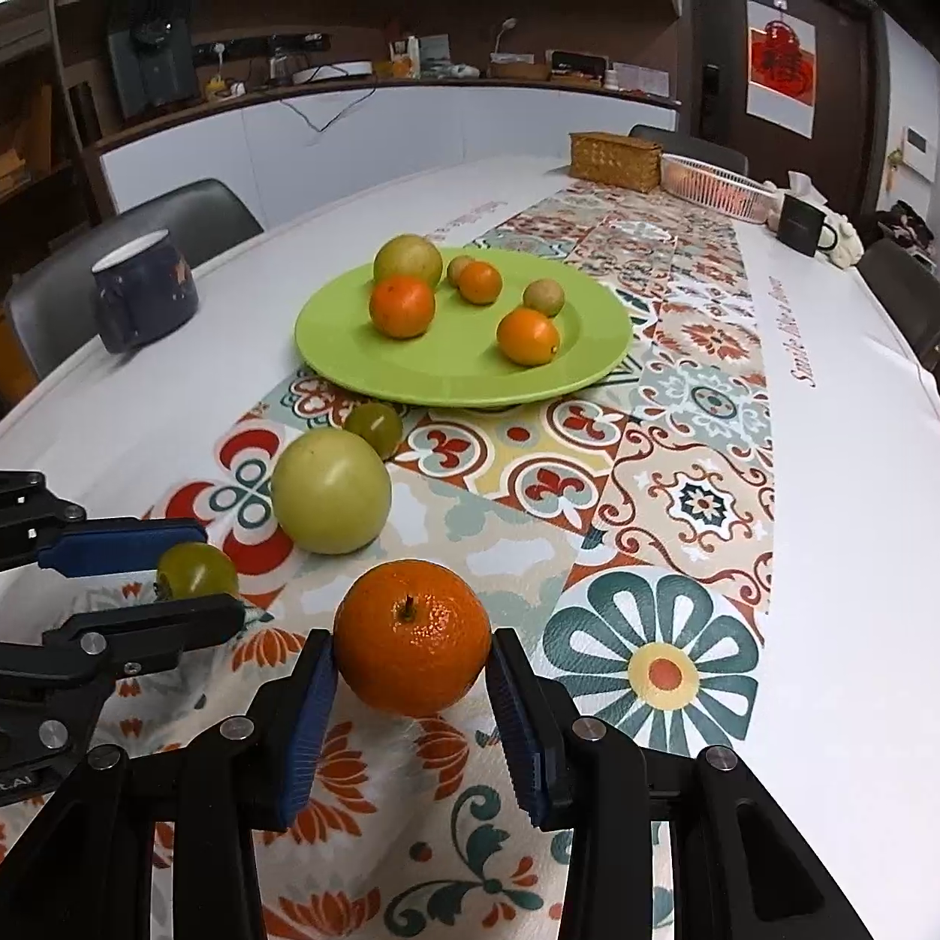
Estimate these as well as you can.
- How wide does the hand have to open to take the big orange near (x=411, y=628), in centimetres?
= 3.7
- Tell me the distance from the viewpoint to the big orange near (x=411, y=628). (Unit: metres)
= 0.099
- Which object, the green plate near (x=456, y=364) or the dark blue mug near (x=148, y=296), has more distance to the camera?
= dark blue mug
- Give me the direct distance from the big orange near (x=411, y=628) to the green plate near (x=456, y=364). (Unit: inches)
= 7.6
